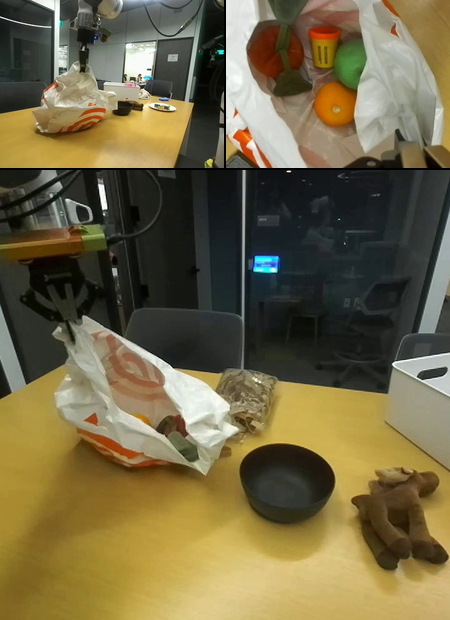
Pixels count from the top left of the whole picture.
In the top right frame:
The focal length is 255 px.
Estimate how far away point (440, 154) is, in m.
0.130
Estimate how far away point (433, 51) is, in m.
0.429
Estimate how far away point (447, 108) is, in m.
0.466
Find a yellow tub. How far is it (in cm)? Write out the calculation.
Location: (324, 52)
Edges: (322, 68), (324, 26)
Apparent size = sqrt((324 - 322)^2 + (68 - 26)^2) = 42 px
Real size: about 6.3 cm
Distance = focal length * real size / apparent size = 255 * 6.3 / 42 = 38.2 cm
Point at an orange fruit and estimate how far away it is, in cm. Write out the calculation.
Location: (335, 104)
Edges: (331, 126), (337, 81)
Apparent size = sqrt((337 - 331)^2 + (126 - 81)^2) = 45 px
Real size: about 7.3 cm
Distance = focal length * real size / apparent size = 255 * 7.3 / 45 = 41.4 cm
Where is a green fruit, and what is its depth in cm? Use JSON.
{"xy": [349, 63], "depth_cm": 36.6}
